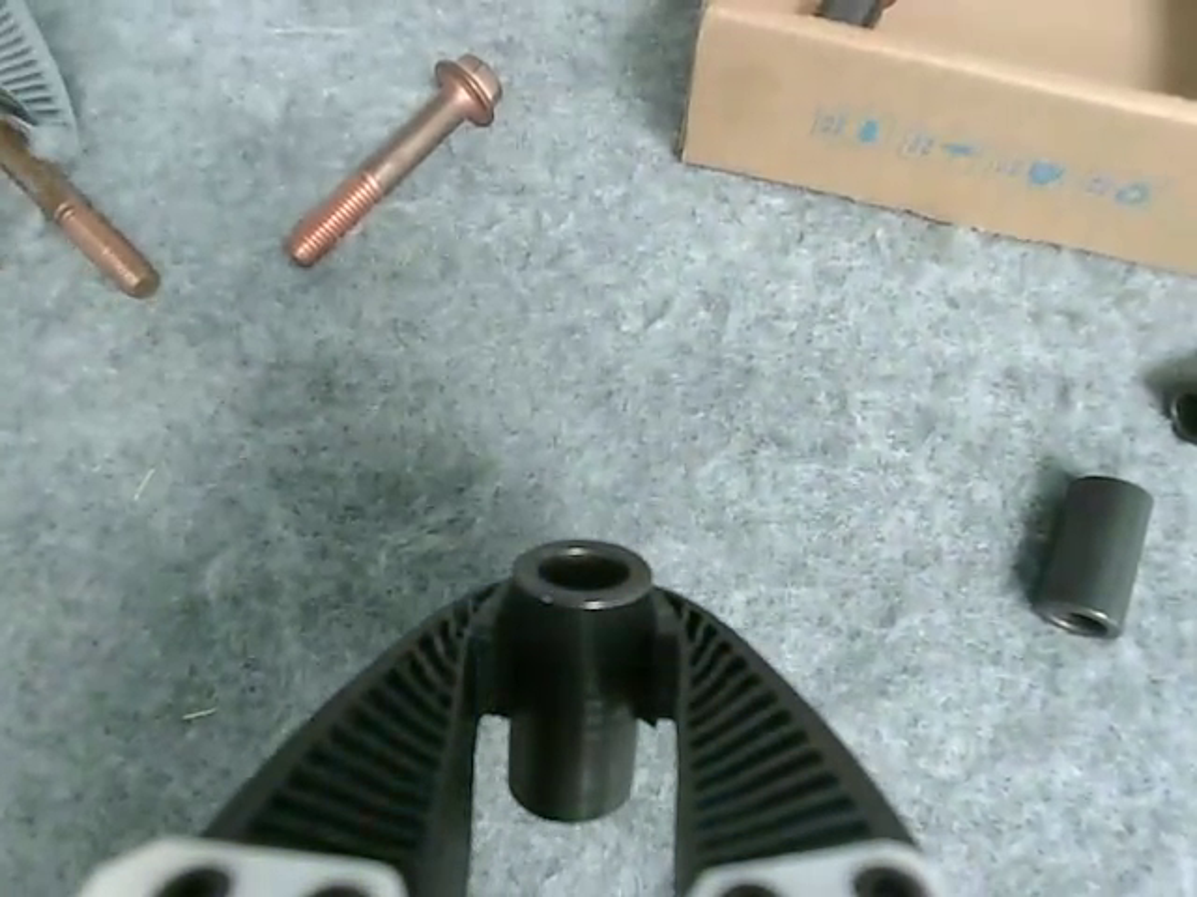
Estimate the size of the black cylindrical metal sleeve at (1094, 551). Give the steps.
Real size ≈ 3.6 cm
Opposite edges: (1074, 633), (1112, 479)
Size in pixels = √((1112 - 1074)² + (633 - 479)²) = 159 px
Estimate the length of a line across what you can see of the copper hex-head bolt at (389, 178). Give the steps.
Real size ≈ 6.9 cm
Opposite edges: (322, 257), (487, 66)
Size in pixels = √((487 - 322)² + (257 - 66)²) = 252 px
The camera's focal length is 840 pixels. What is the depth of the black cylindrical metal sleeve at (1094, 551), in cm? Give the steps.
Depth = focal length · real size / size in pixels = 840 · 3.6 / 159 = 19.0 cm
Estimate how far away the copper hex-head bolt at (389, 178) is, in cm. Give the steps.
Depth = focal length · real size / size in pixels = 840 · 6.9 / 252 = 23.0 cm
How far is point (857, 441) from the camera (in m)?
0.210
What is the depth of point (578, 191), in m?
0.235
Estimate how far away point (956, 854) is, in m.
0.178
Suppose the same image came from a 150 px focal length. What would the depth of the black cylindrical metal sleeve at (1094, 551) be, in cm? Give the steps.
Depth = focal length · real size / size in pixels = 150 · 3.6 / 159 = 3.4 cm
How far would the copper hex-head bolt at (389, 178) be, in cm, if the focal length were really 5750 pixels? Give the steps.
Depth = focal length · real size / size in pixels = 5750 · 6.9 / 252 = 157.4 cm
